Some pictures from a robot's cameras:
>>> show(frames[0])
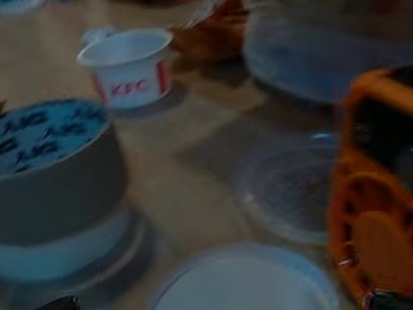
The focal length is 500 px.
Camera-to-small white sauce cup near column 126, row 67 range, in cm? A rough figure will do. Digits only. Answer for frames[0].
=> 35
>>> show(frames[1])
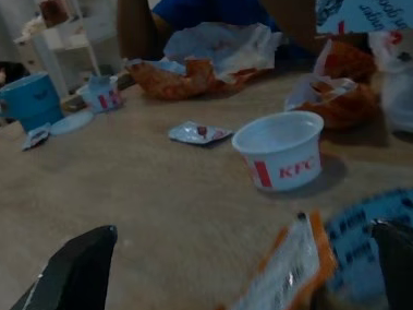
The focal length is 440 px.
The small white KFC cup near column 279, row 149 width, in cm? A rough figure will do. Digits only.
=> 6
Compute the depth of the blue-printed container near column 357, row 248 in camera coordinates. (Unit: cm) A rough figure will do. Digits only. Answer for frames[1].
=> 19
